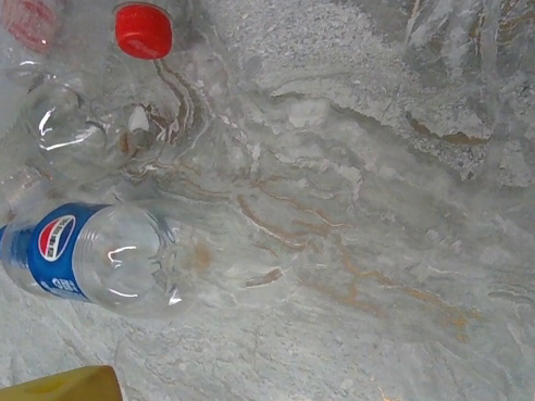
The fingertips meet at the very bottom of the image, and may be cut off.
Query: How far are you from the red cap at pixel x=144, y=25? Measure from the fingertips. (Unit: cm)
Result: About 22.5 centimetres.
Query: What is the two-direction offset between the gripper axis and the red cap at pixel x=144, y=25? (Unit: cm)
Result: 10.0 centimetres to the left / 7.2 centimetres up.
